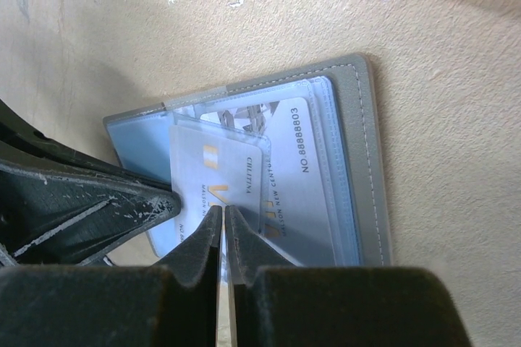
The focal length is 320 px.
- How far forward until the jaws are level with the pale VIP credit card at pixel (215,163)? Give it in meters.
- Only counting the approach direction, the pale VIP credit card at pixel (215,163) is forward of the fingertip plane by 0.017 m.
- Left/right offset of the card holder at pixel (346,134) with respect to the end effector? Give it in meters.
- I need to move sideways to line up with the card holder at pixel (346,134), and the move is 0.045 m right.
- Give the lateral move that would center the gripper on the pale VIP credit card at pixel (215,163). Give it in meters.
- The side-to-side move that centers the gripper on the pale VIP credit card at pixel (215,163) is 0.004 m left.
